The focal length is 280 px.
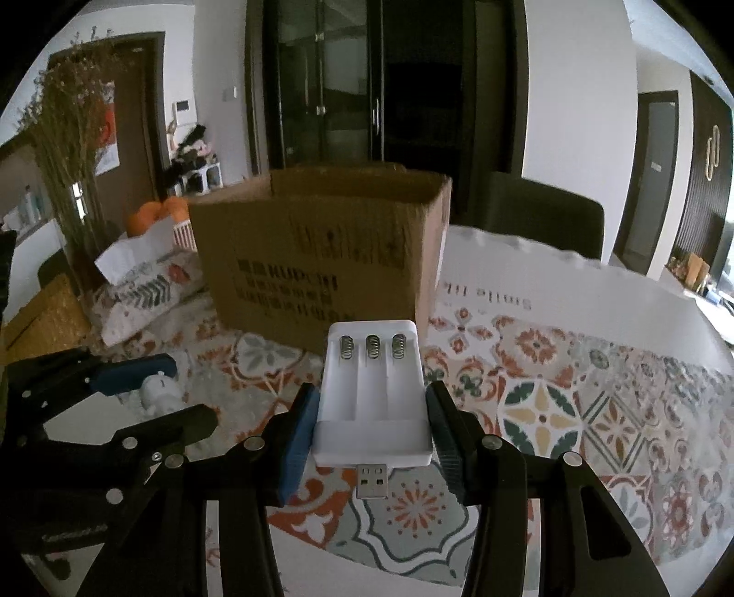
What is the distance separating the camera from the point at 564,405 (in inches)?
8.25

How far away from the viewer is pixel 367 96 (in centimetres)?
116.2

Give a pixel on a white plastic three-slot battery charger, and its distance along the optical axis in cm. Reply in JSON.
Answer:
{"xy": [374, 394], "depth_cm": 12.0}

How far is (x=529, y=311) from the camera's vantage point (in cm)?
32.4

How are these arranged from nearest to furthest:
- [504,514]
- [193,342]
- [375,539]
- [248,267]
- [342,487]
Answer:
[504,514] < [375,539] < [342,487] < [248,267] < [193,342]

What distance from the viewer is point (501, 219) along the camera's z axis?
66.1 centimetres

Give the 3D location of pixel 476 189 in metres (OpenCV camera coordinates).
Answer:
(0.584, -0.703, 1.388)

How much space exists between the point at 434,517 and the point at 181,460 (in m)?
0.158

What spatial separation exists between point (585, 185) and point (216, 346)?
1.512 m

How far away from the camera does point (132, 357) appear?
258mm

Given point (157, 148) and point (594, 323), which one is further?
point (157, 148)

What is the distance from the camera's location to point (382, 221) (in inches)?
6.52

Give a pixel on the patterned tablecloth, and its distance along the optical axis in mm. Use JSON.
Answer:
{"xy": [574, 413], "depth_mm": 201}

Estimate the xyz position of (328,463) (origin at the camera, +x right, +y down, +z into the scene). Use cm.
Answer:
(-1.6, 5.6, 9.6)

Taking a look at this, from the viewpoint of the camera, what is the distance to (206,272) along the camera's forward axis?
0.259m

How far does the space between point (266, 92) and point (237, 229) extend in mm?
1768

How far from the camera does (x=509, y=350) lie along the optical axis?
0.270m

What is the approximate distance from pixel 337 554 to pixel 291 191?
373mm

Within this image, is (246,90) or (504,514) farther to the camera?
(246,90)
